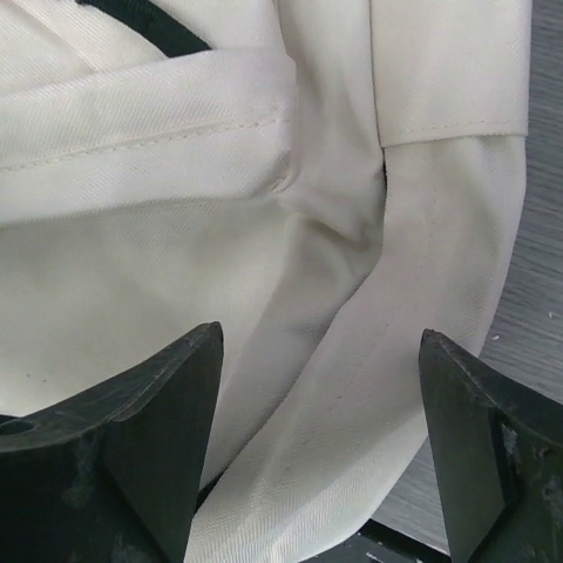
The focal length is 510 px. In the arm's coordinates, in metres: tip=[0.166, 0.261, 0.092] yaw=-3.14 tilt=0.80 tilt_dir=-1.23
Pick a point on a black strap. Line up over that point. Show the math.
Black strap: at (154, 26)
Going straight down, the gripper lands at: (339, 324)
Gap right in the image ≈ -0.051 m
Gap up in the image ≈ 0.091 m
Image right, in the arm's axes = (cos(yaw), sin(yaw)) = (cos(-3.14), sin(-3.14)) = (-1.000, -0.002)
Image up, in the arm's axes = (-sin(yaw), cos(yaw)) = (0.002, -1.000)
Move = gap right · image right + gap up · image up = -0.051 · (-1.000, -0.002) + 0.091 · (0.002, -1.000) = (0.051, -0.091) m
New position = tip + move = (0.166, 0.261) + (0.051, -0.091) = (0.217, 0.170) m
Length of the move = √(0.051² + (-0.091)²) = 0.104 m
Lined up before the move (within 0.02 m)? 0.104 ≥ 0.02, so no
